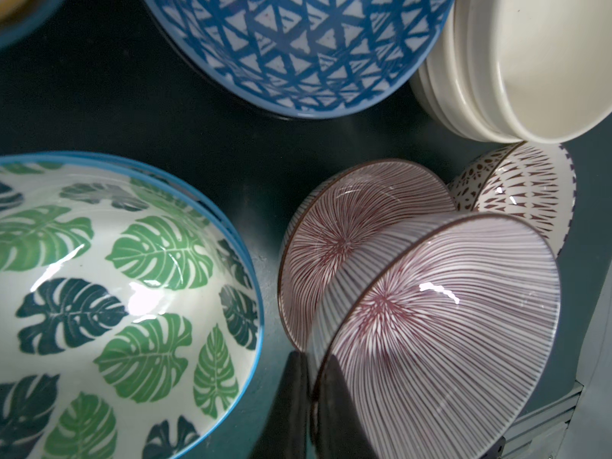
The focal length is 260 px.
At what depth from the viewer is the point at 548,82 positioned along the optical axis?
14.0cm

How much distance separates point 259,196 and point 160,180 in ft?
0.261

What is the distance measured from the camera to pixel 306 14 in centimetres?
12.9

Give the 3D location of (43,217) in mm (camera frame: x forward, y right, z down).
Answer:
(105, -104, -5)

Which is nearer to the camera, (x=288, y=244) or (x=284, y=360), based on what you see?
(x=288, y=244)

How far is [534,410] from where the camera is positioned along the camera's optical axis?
0.386m

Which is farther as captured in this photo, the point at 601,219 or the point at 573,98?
the point at 601,219

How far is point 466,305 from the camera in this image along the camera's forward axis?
130mm

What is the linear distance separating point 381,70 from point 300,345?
128mm

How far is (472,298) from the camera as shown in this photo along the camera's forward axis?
12.8 cm

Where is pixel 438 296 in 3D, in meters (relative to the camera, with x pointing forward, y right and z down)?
(0.135, 0.071, 0.033)

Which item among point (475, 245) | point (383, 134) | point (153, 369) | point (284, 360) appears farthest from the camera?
point (284, 360)

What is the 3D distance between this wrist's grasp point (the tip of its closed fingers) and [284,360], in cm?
12.1

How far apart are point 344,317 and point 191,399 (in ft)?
0.318

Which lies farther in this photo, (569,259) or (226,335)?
(569,259)

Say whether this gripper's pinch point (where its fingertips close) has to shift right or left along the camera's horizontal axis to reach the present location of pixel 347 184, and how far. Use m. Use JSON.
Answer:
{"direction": "right", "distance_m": 0.018}

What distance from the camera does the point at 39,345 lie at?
0.400ft

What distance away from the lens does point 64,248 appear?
0.119m

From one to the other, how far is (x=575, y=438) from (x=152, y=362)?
68.9 centimetres

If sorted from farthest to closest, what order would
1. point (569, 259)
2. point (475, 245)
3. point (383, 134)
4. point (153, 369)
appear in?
point (569, 259)
point (383, 134)
point (153, 369)
point (475, 245)

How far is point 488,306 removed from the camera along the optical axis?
0.126 meters

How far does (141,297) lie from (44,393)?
0.049 meters

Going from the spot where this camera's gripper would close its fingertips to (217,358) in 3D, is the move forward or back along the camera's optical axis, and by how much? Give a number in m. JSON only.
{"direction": "forward", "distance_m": 0.032}

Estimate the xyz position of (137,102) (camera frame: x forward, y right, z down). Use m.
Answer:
(0.131, -0.085, -0.060)

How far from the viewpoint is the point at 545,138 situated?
12.3 centimetres

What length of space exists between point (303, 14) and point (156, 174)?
10.7cm

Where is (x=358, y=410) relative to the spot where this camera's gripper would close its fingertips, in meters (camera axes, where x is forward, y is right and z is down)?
(0.025, 0.022, 0.031)
